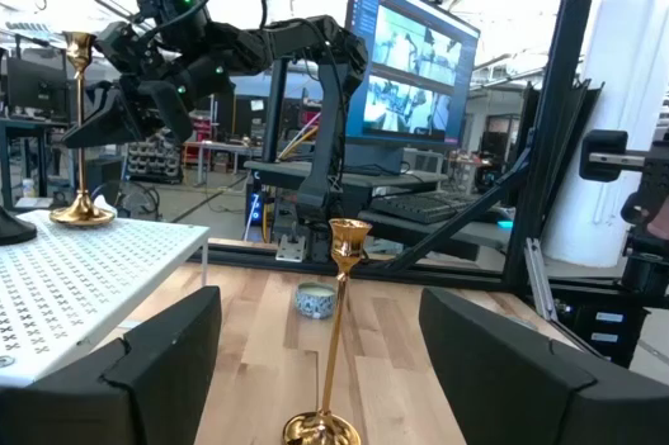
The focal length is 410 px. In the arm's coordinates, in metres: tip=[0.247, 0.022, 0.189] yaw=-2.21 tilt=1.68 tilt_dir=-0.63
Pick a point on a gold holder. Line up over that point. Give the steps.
Gold holder: at (320, 435)
Spot straight below the gripper: below the image
Error right in the image ≈ 0.036 m
Error up in the image ≈ 0.200 m
Image right, in the arm's axes = (cos(yaw), sin(yaw)) = (cos(-2.21), sin(-2.21)) = (-0.597, -0.803)
Image up, in the arm's axes = (-sin(yaw), cos(yaw)) = (0.803, -0.597)
Move = error right · image right + error up · image up = 0.036 · (-0.597, -0.803) + 0.200 · (0.803, -0.597) = (0.139, -0.148) m
New position = tip + move = (0.247, 0.022) + (0.139, -0.148) = (0.386, -0.126) m
Length of the move = √(0.139² + (-0.148)²) = 0.203 m
Lined up to begin with (within 0.02 m)? 0.203 ≥ 0.02, so no
